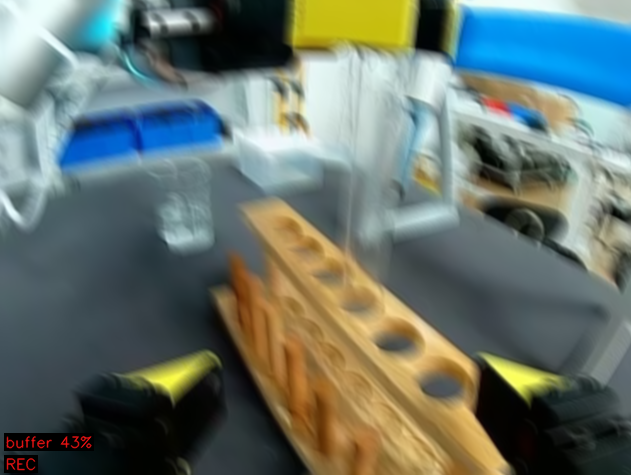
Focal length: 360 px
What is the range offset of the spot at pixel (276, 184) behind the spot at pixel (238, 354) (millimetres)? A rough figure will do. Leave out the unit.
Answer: 293
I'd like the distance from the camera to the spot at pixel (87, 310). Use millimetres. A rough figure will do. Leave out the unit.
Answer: 279
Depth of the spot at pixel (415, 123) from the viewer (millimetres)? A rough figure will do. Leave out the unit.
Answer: 313
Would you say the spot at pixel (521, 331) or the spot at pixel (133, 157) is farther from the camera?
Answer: spot at pixel (133, 157)
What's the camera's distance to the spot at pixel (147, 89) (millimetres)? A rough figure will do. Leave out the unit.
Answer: 1898
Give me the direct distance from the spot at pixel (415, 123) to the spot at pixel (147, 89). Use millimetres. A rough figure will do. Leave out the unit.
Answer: 2107
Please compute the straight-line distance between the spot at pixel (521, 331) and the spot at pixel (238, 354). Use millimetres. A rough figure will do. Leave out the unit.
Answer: 237
